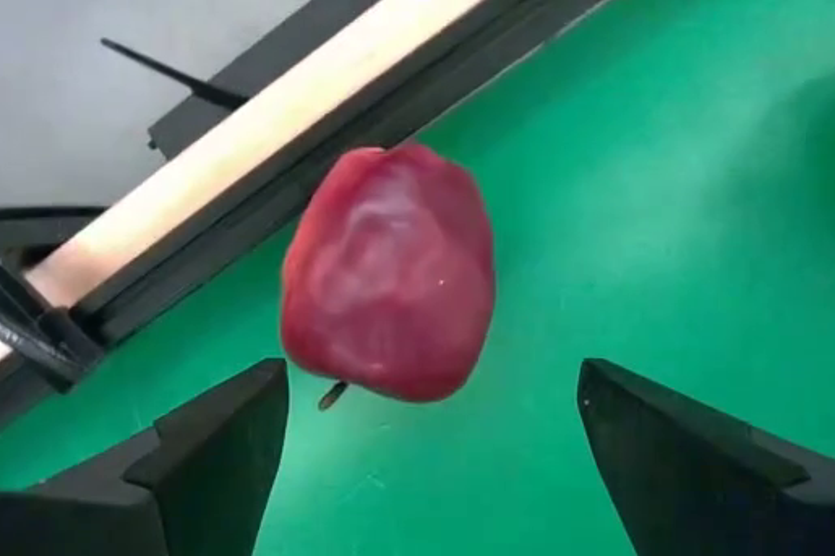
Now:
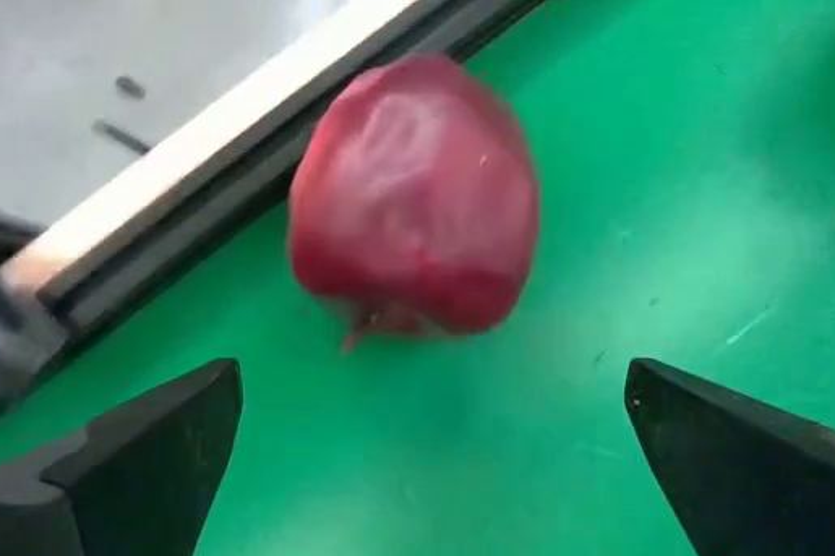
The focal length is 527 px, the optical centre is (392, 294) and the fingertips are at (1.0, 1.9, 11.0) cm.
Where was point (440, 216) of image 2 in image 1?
[399, 331]
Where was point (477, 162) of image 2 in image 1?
[435, 284]
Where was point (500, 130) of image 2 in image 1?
[461, 240]
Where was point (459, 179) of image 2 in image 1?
[418, 298]
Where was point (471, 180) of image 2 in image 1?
[428, 299]
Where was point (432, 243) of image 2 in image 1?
[391, 352]
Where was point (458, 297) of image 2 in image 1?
[411, 385]
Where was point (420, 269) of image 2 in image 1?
[382, 370]
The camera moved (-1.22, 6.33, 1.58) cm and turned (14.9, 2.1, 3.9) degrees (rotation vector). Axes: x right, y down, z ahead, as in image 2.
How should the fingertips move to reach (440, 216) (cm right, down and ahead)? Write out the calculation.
In image 1: (399, 331)
Lens distortion: small
Without the rotation = (399, 331) rotated by (-14.9, -2.1, -3.9) degrees = (387, 475)
Shift in y = 475 - 216 = 259 px
Pixels from centre = 475 - 294 = 181 px
Depth = (focal length * move down - pixels from centre * move ahead) / shift = (527 * 6.33 - 181 * 1.58) / 259 = (3335.91 - 285.98) / 259 = 3049.93 / 259 = 11.8 cm
Right of the camera = (x - centre x) * depth / focal length = (440 - 392) * 11.8 / 527 = 1.1 cm
Down from the camera = (y - centre y) * depth / focal length = (216 - 294) * 11.8 / 527 = -1.7 cm
Offset = (right, down, depth) - fingertips = (1.1, -1.7, 11.8) - (1.0, 1.9, 11.0) = (0.1, -3.6, 0.8) cm
Between the fingers? no
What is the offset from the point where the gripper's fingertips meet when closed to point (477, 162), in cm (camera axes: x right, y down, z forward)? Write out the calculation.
In image 1: (435, 284)
Lens distortion: small
Without the rotation = (435, 284) rotated by (-14.9, -2.1, -3.9) degrees = (420, 421)
Shift in y = 421 - 162 = 259 px
Pixels from centre = 421 - 294 = 127 px
Depth = (focal length * move down - pixels from centre * move ahead) / shift = (527 * 6.33 - 127 * 1.58) / 259 = (3335.91 - 200.66) / 259 = 3135.25 / 259 = 12.1 cm
Right of the camera = (x - centre x) * depth / focal length = (477 - 392) * 12.1 / 527 = 2.0 cm
Down from the camera = (y - centre y) * depth / focal length = (162 - 294) * 12.1 / 527 = -3.0 cm
Offset = (right, down, depth) - fingertips = (2.0, -3.0, 12.1) - (1.0, 1.9, 11.0) = (1.0, -4.9, 1.1) cm
Between the fingers? no
